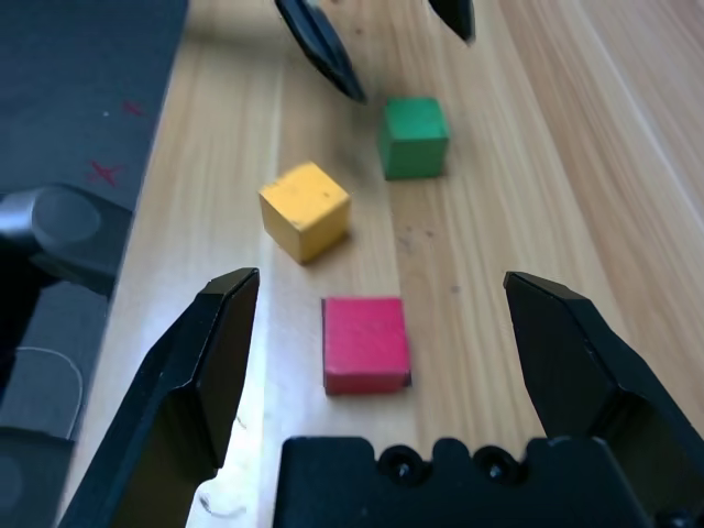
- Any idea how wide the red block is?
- 4.1 cm.
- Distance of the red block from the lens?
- 21.0 cm.
